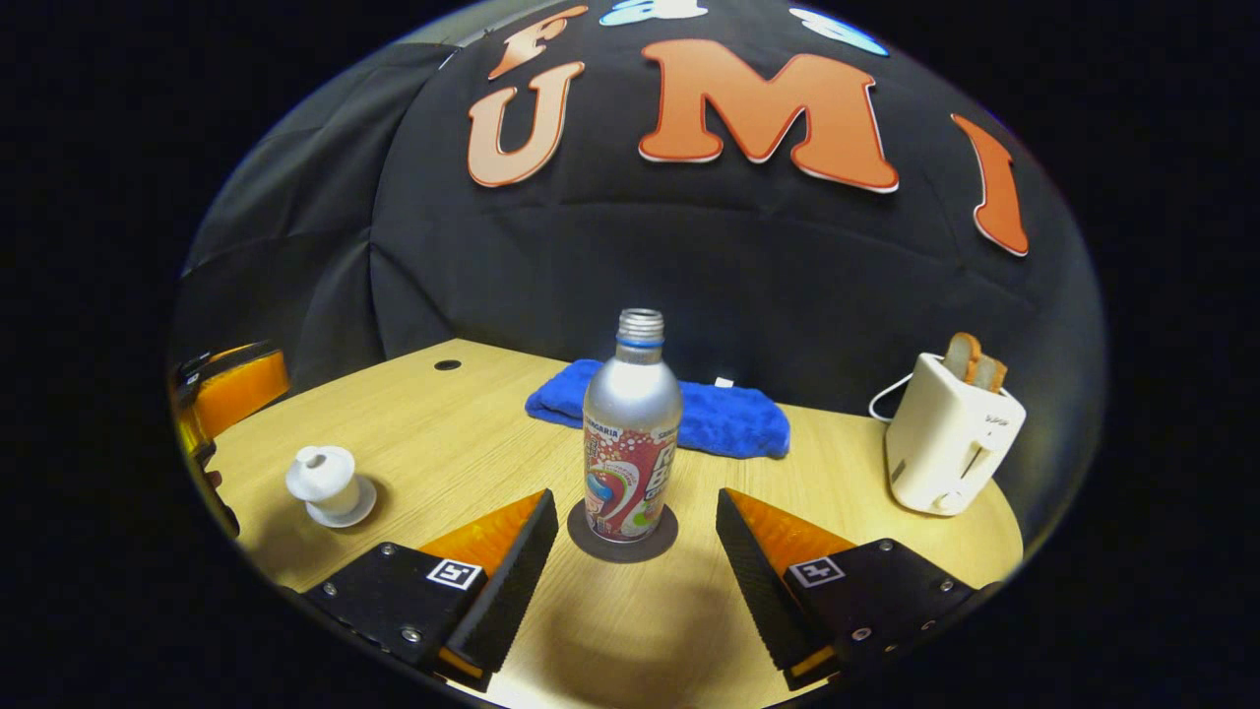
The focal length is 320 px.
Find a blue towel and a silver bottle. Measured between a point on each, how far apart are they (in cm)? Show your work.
Blue towel: at (732, 426), depth ≈ 35.0 cm
Silver bottle: at (632, 405), depth ≈ 15.2 cm
Difference across the image ≈ 13.2 cm
Depth difference = 35.0 − 15.2 = 19.8 cm
Distance = √(difference across the image² + depth difference²) = √(13.2² + 19.8²) = 23.8 cm
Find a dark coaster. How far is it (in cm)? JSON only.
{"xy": [623, 552], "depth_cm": 19.6}
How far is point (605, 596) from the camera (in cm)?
16.6
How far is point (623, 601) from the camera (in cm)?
16.4
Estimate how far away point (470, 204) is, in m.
0.484
